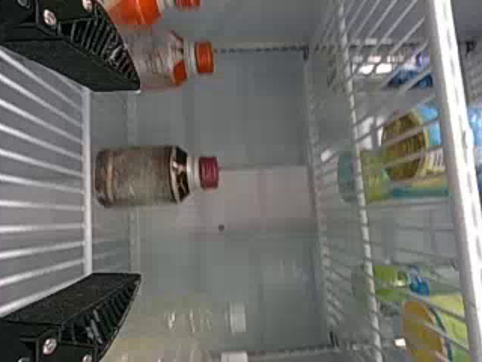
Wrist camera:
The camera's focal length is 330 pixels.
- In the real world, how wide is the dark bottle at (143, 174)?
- 2.4 in
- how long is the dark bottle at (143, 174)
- 4.9 in
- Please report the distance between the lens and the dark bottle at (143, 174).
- 13.2 in
